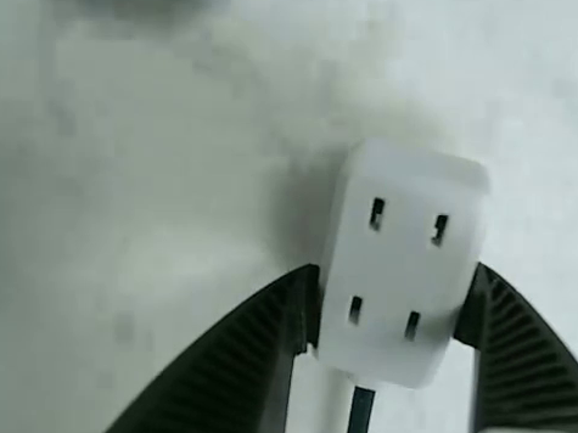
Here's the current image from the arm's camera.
I'd like the real length of the white outlet socket, please.
[A] 35 millimeters [B] 56 millimeters
[B] 56 millimeters

